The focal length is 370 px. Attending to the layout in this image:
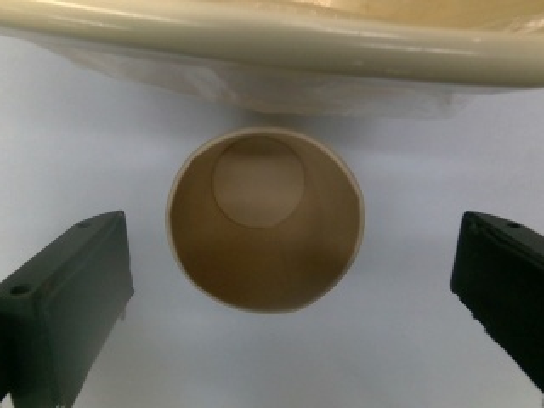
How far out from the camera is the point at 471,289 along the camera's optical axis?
0.09m

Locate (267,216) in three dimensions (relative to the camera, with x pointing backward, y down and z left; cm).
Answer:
(-21.5, 0.7, 0.3)

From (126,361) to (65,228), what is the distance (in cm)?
9.8

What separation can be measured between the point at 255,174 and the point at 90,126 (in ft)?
0.31

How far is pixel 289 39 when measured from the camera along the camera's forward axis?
6.1cm

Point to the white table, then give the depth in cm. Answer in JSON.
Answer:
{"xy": [26, 143], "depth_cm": 20.0}

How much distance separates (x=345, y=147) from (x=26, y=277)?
0.590 feet

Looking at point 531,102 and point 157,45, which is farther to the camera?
point 531,102

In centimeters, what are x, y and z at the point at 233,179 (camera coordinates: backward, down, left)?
(-20.9, -1.4, 2.2)

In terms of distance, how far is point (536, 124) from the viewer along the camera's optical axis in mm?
217

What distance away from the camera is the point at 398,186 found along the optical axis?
0.22 metres

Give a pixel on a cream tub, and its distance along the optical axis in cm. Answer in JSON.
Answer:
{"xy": [264, 38], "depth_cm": 6.1}

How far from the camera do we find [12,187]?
205 mm

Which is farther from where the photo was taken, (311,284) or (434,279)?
(434,279)

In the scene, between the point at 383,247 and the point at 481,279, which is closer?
the point at 481,279

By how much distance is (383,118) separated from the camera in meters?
0.21

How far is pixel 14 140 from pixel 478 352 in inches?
12.64

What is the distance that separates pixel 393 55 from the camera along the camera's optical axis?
0.207 ft

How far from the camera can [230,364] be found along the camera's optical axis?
247mm

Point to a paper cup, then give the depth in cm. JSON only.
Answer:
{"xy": [267, 220], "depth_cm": 21.5}
